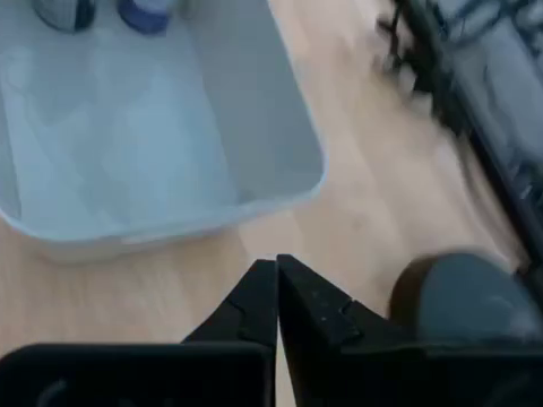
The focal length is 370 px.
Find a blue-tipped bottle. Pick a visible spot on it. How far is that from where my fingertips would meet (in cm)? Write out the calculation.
Where the fingertips would meet: at (275, 268), depth: about 10.9 cm
Blue-tipped bottle: at (144, 17), depth: about 23.0 cm
Forward = object depth - fingertip depth = 23.0 - 10.9 = 12.1 cm
Right of the fingertips: about -7.1 cm
Down from the fingertips: about -13.7 cm
Distance = sqrt(forward^2 + right^2 + down^2) = sqrt(12.1^2 + (-7.1)^2 + (-13.7)^2) = 19.6 cm
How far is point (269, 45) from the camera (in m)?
0.203
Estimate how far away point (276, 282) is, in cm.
8.4
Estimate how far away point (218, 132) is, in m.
0.252
